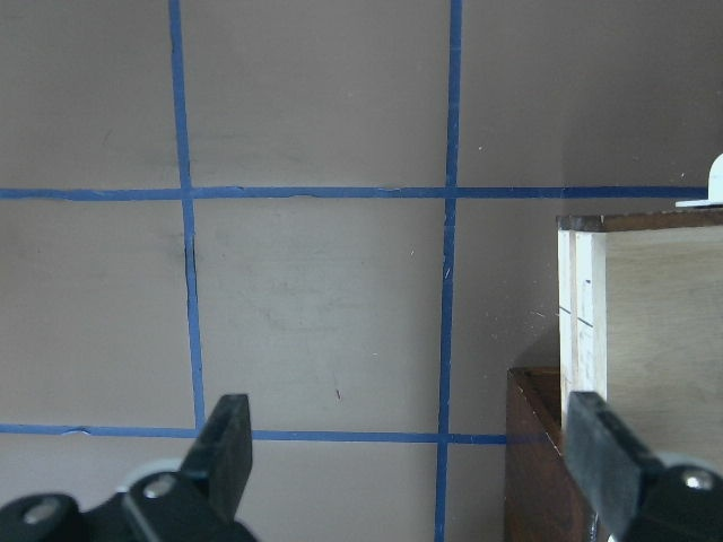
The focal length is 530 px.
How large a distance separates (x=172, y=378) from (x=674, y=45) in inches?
21.15

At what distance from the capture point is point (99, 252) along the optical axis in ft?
1.604

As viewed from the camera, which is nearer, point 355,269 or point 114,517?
point 114,517

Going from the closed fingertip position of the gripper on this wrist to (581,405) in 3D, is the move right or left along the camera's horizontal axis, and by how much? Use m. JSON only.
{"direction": "right", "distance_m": 0.041}

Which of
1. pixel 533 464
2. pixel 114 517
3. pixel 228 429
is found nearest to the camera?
pixel 114 517

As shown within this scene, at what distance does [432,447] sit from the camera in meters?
0.511

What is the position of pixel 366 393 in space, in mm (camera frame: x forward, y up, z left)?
(504, -118, 4)

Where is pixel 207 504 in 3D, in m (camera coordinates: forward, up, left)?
(0.093, -0.042, 0.029)

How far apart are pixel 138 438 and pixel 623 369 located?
0.444m

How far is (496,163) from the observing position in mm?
461

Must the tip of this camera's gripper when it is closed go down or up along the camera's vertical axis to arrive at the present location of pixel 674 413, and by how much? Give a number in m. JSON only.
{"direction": "down", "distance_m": 0.061}

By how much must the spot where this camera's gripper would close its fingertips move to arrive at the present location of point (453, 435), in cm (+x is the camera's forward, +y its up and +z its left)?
(34.9, -12.1, -6.8)

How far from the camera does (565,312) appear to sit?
36.8 cm

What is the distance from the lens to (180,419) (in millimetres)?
516

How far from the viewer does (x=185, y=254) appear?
1.595ft

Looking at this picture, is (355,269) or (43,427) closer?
(355,269)

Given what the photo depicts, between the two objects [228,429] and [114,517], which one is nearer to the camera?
[114,517]

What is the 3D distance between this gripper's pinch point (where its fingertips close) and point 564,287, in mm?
238

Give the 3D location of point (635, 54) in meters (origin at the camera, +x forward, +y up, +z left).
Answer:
(0.441, 0.180, -0.222)

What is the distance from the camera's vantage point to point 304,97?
1.500ft

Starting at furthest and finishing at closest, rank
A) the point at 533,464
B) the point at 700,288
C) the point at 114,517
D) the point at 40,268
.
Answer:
the point at 40,268 > the point at 533,464 > the point at 700,288 > the point at 114,517

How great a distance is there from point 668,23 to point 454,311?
300 millimetres

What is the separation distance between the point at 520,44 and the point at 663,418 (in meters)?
0.312

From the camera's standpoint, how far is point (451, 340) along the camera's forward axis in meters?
0.491

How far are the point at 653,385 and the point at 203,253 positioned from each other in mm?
380

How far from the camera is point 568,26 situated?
439 mm

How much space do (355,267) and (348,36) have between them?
0.198 metres
